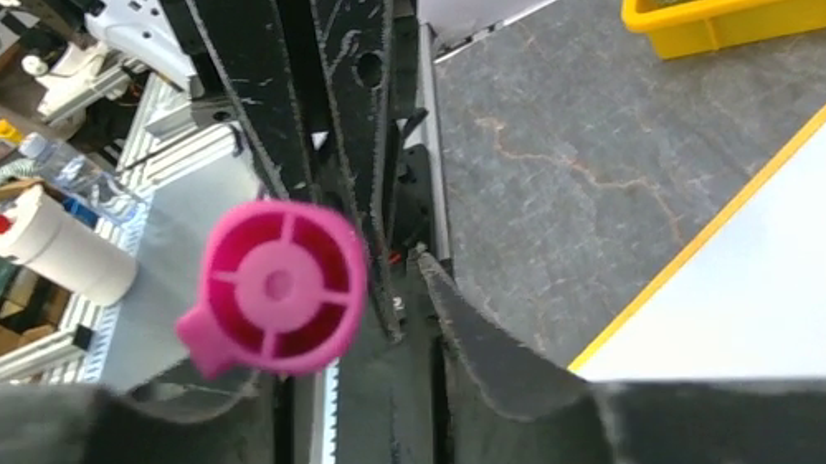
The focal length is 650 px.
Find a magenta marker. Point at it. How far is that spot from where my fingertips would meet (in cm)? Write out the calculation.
Where the fingertips would meet: at (362, 265), depth ≈ 14.9 cm
Magenta marker: at (284, 271), depth ≈ 8.0 cm
Ahead = object depth - fingertip depth = 8.0 - 14.9 = -6.9 cm
Right of the fingertips ≈ -0.9 cm
Down from the fingertips ≈ -0.8 cm
Straight-line distance = √(ahead² + right² + down²) = √((-6.9)² + (-0.9)² + (-0.8)²) = 7.0 cm
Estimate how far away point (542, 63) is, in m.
0.656
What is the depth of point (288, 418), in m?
0.067
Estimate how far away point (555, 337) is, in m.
0.476
